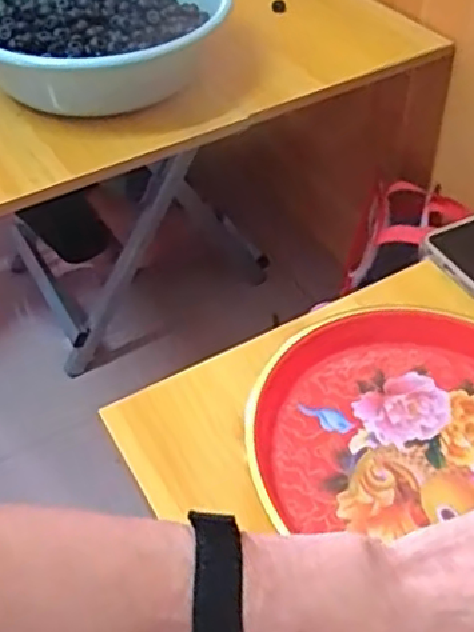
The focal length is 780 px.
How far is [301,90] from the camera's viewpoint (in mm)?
798

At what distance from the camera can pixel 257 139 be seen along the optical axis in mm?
1385

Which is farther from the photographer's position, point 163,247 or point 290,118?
point 290,118

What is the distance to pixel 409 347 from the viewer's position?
0.580 m

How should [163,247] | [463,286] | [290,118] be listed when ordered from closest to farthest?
[463,286] < [163,247] < [290,118]

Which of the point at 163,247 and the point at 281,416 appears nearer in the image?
the point at 281,416

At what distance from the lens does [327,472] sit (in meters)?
0.517

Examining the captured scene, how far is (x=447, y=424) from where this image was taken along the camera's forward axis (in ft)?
1.785

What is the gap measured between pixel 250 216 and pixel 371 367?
37.97 inches

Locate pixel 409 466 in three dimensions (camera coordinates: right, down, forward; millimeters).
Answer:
(107, 91, 522)

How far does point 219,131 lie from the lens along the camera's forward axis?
775mm

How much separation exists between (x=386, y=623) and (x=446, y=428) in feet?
0.635

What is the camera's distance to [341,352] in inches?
22.57

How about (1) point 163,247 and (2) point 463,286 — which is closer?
(2) point 463,286

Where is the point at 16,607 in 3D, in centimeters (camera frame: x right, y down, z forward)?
(-8.7, 11.2, 32.2)

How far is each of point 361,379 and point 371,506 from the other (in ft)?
0.307

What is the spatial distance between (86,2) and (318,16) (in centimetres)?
29.9

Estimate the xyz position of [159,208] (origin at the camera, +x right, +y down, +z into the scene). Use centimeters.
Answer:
(-10.5, -14.6, 103.9)

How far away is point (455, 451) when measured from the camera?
0.531m

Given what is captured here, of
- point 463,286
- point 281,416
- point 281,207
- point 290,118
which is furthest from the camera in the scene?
point 281,207

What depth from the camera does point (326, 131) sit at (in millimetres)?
1380

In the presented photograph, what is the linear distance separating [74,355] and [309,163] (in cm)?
59.4

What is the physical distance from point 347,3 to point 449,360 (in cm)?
54.1
